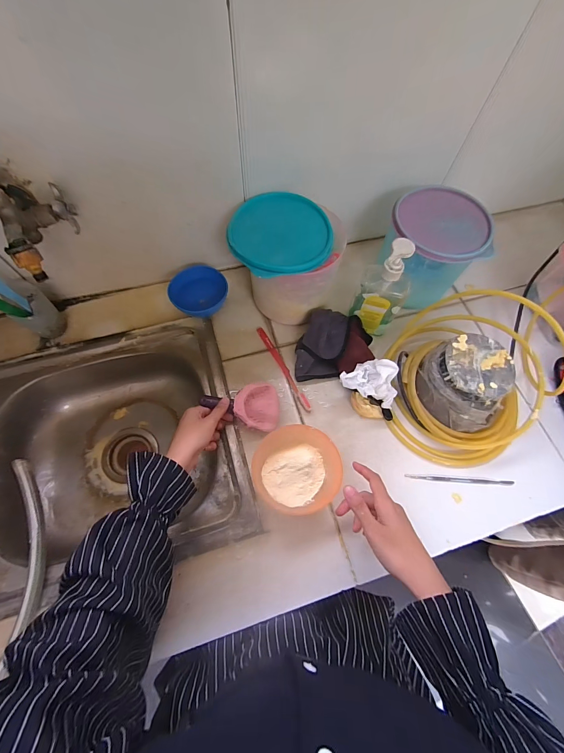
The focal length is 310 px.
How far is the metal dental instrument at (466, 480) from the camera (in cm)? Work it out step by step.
Edges: (405, 476), (514, 484)
Physical span parallel to the image plane ≈ 17.6 cm
Span in the image = sqrt((514 - 405)^2 + (484 - 476)^2) = 109 px
Distance = focal length * physical span / span in the image = 310 * 17.6 / 109 = 50.1 cm
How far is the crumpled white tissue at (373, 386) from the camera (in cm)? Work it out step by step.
Edges: (339, 377), (396, 377)
Physical span parallel to the image plane ≈ 9.4 cm
Span in the image = 396 - 339 = 57 px
Distance = focal length * physical span / span in the image = 310 * 9.4 / 57 = 51.1 cm
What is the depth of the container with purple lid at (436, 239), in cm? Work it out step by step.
Edges: (422, 187), (422, 309)
Physical span parallel to the image plane ≈ 22.6 cm
Span in the image = 309 - 187 = 122 px
Distance = focal length * physical span / span in the image = 310 * 22.6 / 122 = 57.4 cm
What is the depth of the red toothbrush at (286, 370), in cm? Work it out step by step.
Edges: (258, 327), (310, 412)
Physical span parallel to the image plane ≈ 18.1 cm
Span in the image = sqrt((310 - 258)^2 + (412 - 327)^2) = 100 px
Distance = focal length * physical span / span in the image = 310 * 18.1 / 100 = 56.1 cm
